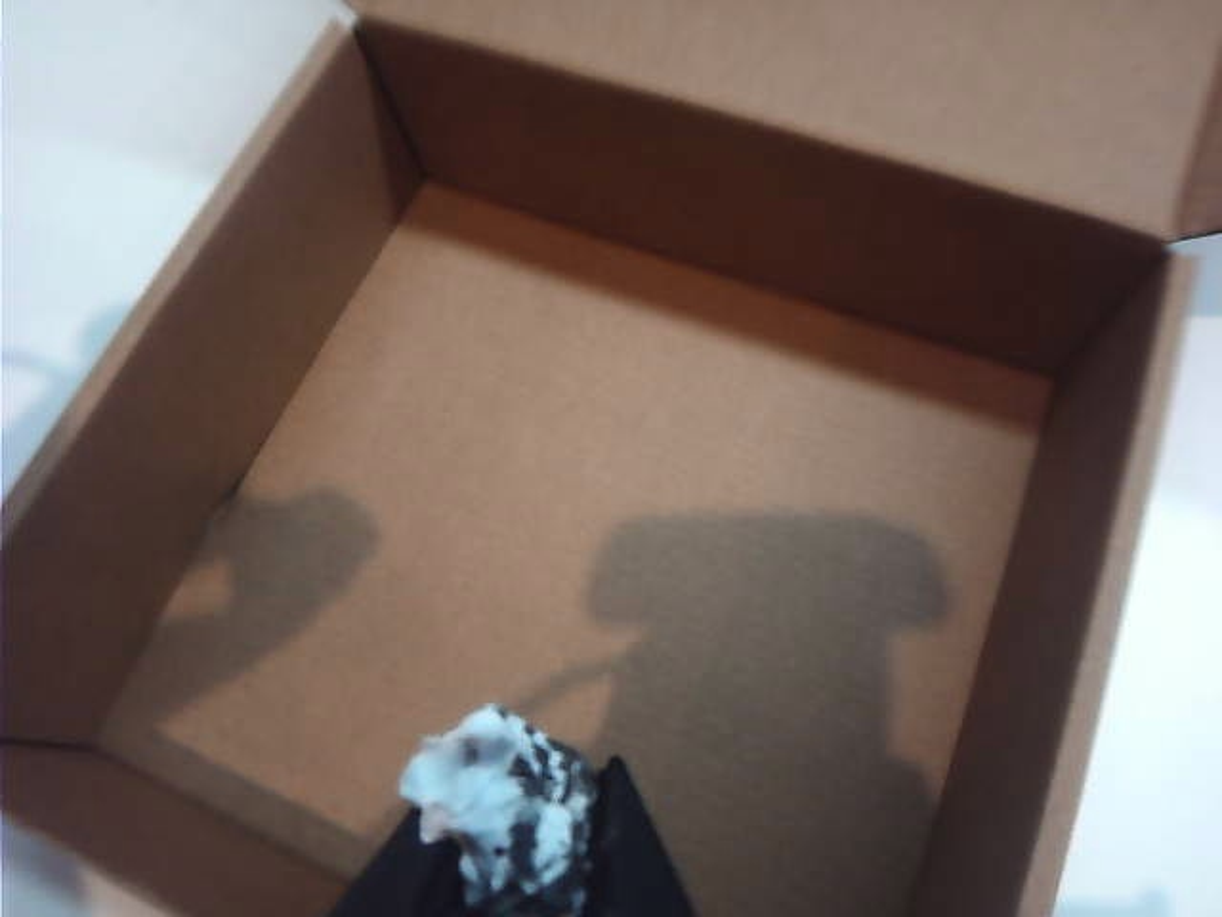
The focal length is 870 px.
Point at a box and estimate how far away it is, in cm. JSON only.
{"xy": [655, 377], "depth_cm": 24.3}
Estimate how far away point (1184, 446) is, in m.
0.225
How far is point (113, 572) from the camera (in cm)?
20.9
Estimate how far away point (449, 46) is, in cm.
21.6
